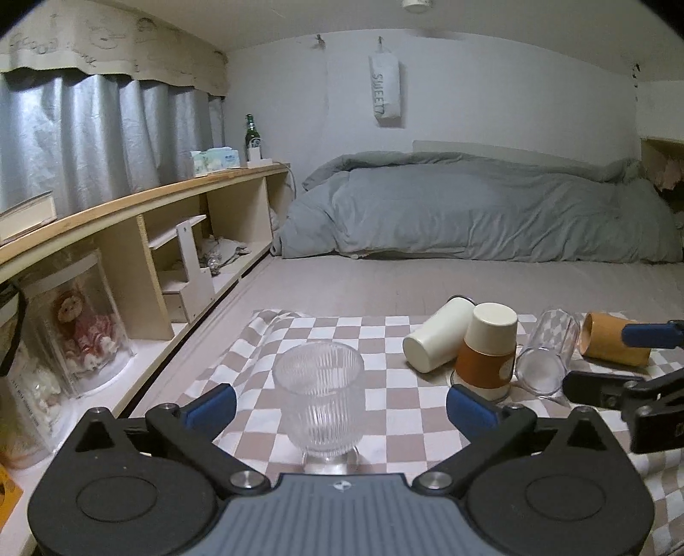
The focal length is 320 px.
farther from camera (the cream cup at x=436, y=338 vs the checkered cloth at x=385, y=342) ... checkered cloth
the grey duvet at x=470, y=214 camera depth (cm) ... 101.9
the doll case at x=81, y=325 minus the orange cup at x=614, y=338 depth (cm) ... 9.3
